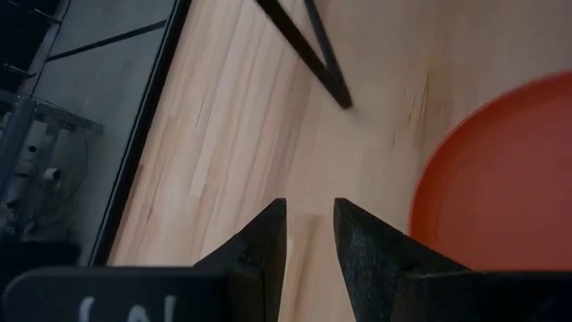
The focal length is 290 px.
which one is more distant the point at (172,175) or the point at (508,26) The point at (172,175)
which one is more distant the point at (36,139) or the point at (473,91) The point at (36,139)
which one is more distant the point at (85,169) or the point at (26,23) The point at (26,23)
how far is the point at (473,91) from the point at (529,194) in real life
Report lengths in cm. Write numbers in words. Nine centimetres
Guess how far the point at (529,194) is from the lens. Report lengths in cm. Write numbers in words. Eighteen centimetres
What is the true 3D distance from the point at (508,26) to the point at (36,139) in cm? Write numbers in words. Three hundred sixty-one centimetres
